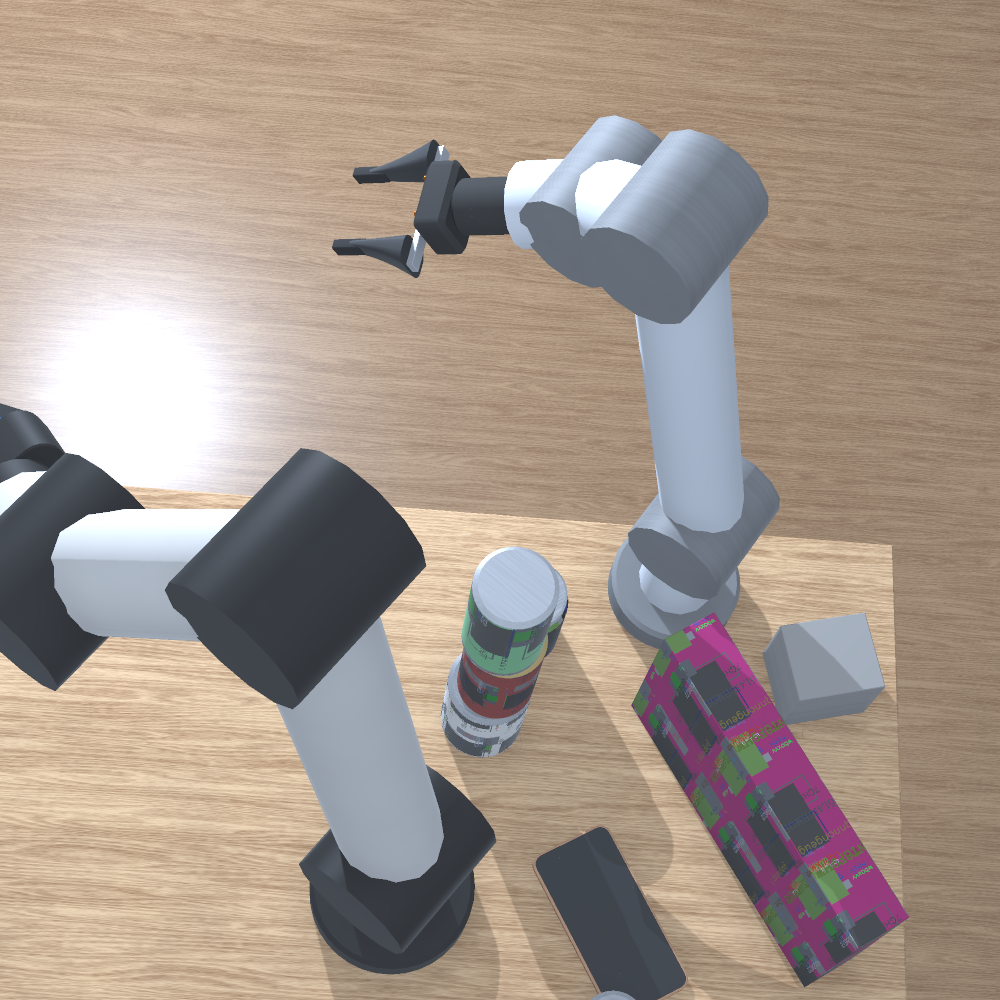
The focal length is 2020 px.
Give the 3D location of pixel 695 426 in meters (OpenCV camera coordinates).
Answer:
(0.151, -0.057, 1.554)

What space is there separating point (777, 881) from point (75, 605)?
0.697 meters

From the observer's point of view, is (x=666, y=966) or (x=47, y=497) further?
(x=666, y=966)

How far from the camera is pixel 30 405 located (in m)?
2.641

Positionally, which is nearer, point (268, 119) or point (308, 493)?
point (308, 493)

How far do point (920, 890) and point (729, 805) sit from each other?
0.863 metres

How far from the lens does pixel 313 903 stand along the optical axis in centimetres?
172.7

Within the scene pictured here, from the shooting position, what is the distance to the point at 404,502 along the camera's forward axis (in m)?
2.634

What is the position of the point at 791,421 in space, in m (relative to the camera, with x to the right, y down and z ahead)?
(0.394, -0.106, 2.729)

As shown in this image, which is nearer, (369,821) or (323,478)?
(323,478)

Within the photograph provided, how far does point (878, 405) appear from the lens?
2.750 meters

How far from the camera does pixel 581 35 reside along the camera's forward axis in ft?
9.657

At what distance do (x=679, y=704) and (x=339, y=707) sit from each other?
19.46 inches

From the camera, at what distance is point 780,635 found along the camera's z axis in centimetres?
181.6

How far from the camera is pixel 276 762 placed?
1805 millimetres

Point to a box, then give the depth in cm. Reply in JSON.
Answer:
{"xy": [764, 802], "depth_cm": 163.9}

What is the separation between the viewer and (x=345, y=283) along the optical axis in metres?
2.752

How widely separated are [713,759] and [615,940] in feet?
0.626
